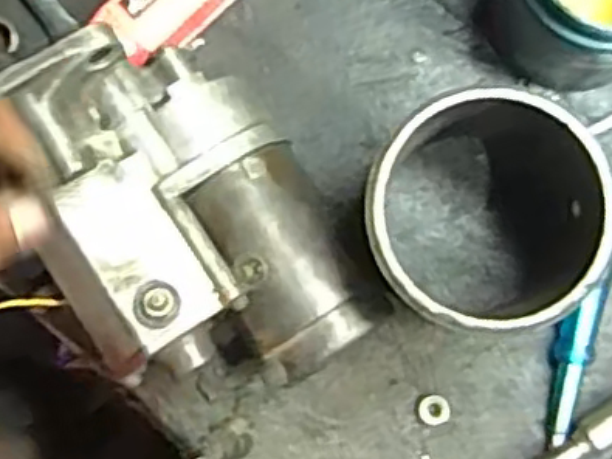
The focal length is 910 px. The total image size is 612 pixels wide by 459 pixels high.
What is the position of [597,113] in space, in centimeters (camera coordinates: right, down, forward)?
(16.8, -6.6, 51.6)

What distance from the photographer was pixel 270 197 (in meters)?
0.457

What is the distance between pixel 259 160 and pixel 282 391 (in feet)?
0.454

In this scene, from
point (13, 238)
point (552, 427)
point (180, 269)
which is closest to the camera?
point (13, 238)

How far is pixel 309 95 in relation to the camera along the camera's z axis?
1.739ft

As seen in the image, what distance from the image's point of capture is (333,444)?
512mm

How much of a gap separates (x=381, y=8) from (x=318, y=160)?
0.324ft

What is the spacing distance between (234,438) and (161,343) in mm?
55

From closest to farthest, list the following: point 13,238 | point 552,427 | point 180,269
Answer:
1. point 13,238
2. point 180,269
3. point 552,427

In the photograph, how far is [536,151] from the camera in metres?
0.512

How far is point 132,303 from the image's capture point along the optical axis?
439 millimetres

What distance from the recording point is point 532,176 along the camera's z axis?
515 millimetres

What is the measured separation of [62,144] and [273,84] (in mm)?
141

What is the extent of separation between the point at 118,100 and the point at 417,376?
8.71 inches

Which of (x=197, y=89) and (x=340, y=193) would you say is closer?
(x=197, y=89)

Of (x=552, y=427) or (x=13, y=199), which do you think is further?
(x=552, y=427)

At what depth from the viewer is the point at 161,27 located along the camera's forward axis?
0.506 meters

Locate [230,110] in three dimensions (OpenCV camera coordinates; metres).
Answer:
(-0.038, -0.060, 0.460)

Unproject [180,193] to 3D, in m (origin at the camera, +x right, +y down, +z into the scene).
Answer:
(-0.061, -0.018, 0.447)

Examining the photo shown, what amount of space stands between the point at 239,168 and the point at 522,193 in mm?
171

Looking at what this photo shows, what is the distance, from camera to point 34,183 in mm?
381

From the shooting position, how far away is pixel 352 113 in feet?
1.724

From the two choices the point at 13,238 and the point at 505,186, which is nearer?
the point at 13,238
